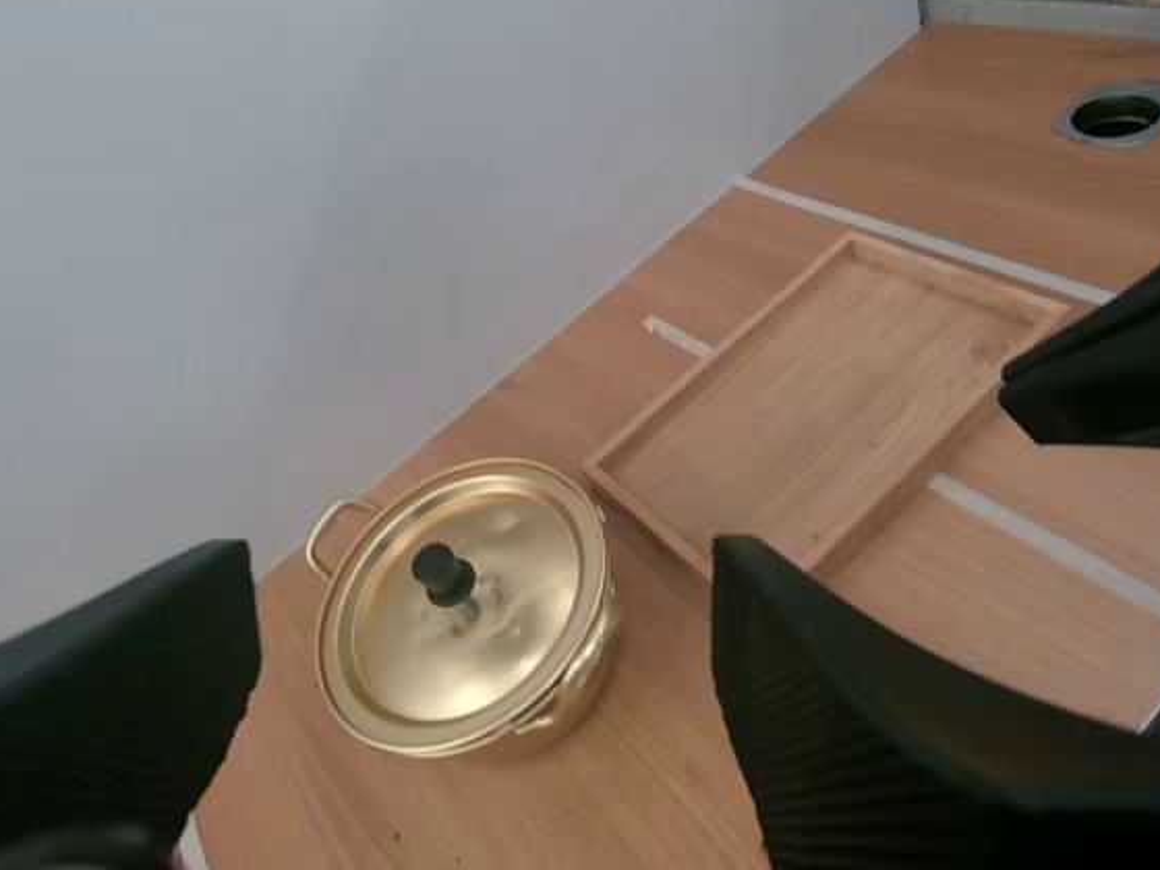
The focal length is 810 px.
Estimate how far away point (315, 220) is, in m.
0.507
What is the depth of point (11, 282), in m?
0.424
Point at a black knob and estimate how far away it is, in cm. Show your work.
Pixel: (444, 574)
Edge pixels: (419, 552), (464, 597)
Size in pixels = √((464 - 419)² + (597 - 552)²) = 64 px
Physical size ≈ 3.3 cm
Distance = focal length × physical size / size in pixels = 810 × 3.3 / 64 = 41.8 cm
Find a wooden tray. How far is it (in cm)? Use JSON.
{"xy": [804, 433], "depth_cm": 49.2}
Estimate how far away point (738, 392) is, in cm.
53.4
